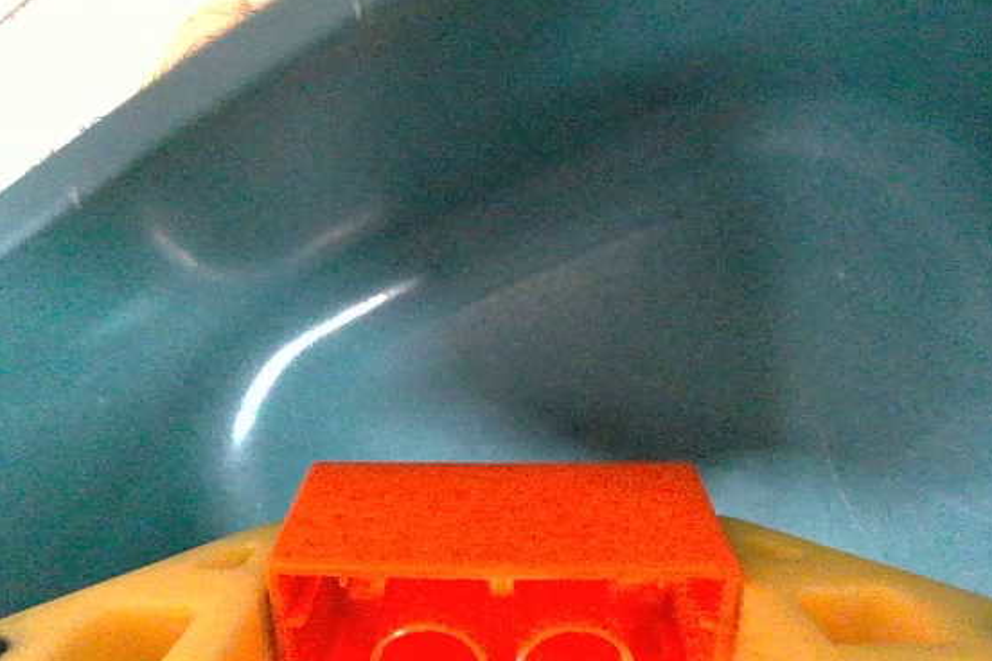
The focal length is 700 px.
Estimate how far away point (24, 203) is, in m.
0.066
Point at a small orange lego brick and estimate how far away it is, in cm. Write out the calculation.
Position in the image: (475, 591)
Edges: (268, 590), (739, 590)
Span in pixels = 739 - 268 = 471 px
Physical span ≈ 4.9 cm
Distance from the camera = focal length * physical span / span in pixels = 700 * 4.9 / 471 = 7.3 cm
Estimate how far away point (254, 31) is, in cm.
5.8
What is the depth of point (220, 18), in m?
0.135
